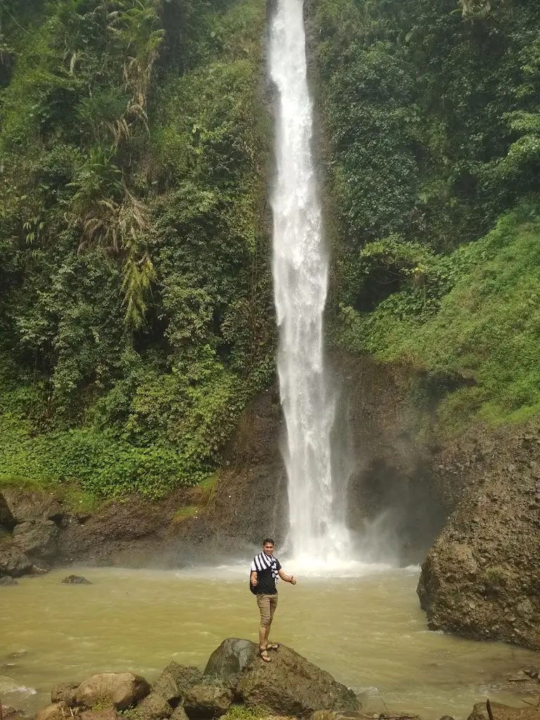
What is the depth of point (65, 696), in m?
5.898
